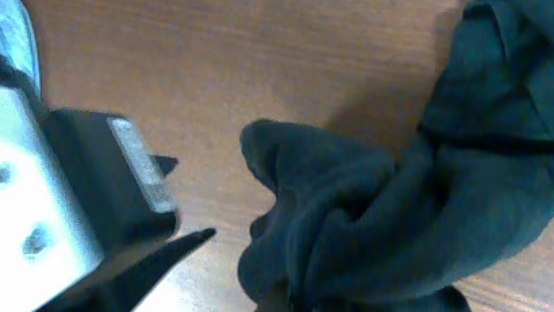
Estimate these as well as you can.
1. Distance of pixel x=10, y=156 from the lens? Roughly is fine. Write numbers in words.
one hundred thirteen millimetres
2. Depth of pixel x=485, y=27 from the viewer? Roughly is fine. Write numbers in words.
three hundred fourteen millimetres
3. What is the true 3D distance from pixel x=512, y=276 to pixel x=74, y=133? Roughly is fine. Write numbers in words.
three hundred twelve millimetres
